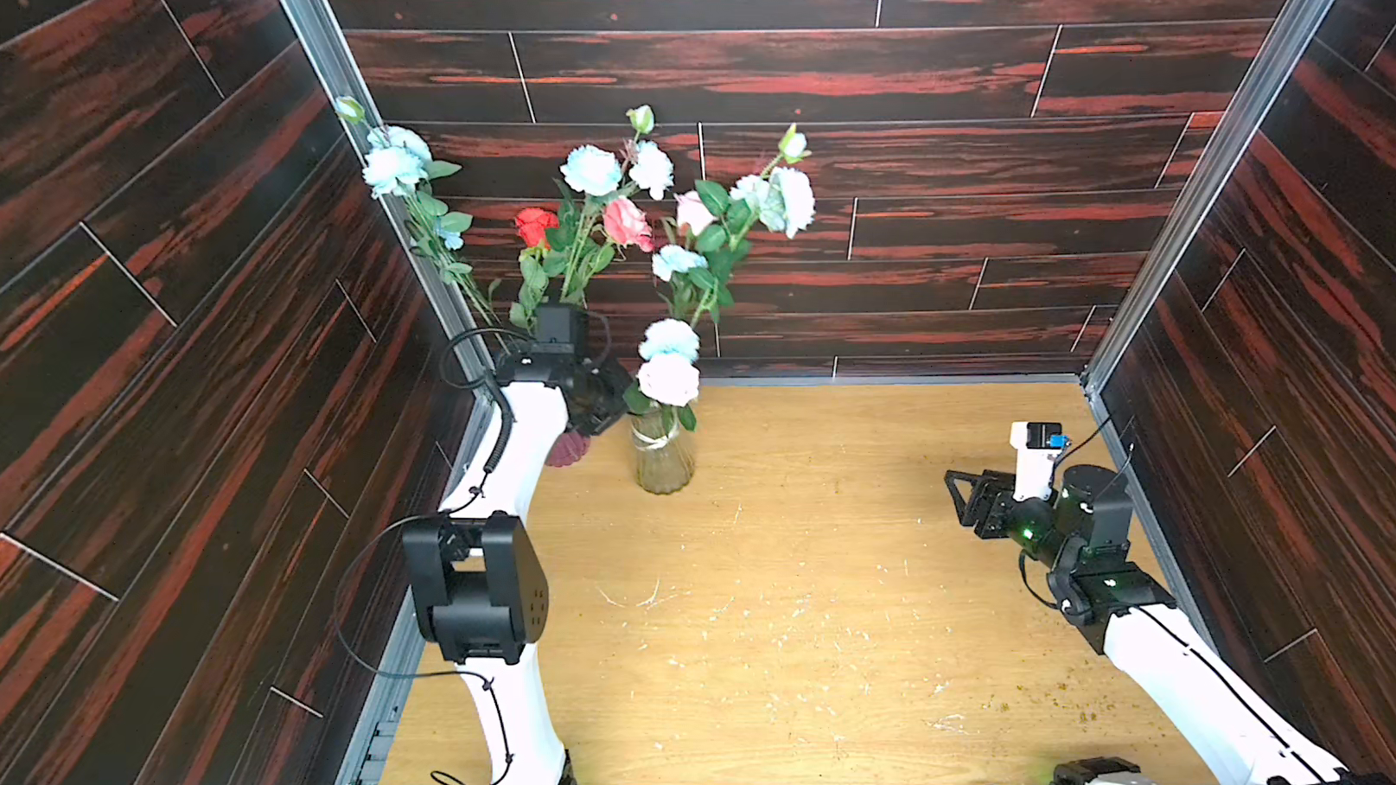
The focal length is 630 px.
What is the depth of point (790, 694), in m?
0.86
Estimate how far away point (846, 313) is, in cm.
108.8
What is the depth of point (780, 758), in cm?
80.8
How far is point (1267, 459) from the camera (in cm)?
83.1
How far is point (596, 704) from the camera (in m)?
0.85
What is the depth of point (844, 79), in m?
0.82
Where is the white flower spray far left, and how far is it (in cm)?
(397, 161), 80.7 cm
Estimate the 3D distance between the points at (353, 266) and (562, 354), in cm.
38.4
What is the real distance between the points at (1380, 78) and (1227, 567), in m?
0.62
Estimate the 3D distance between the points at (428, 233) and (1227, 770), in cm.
103.5
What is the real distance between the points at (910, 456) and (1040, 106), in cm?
55.4
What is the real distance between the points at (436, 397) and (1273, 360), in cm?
124.8
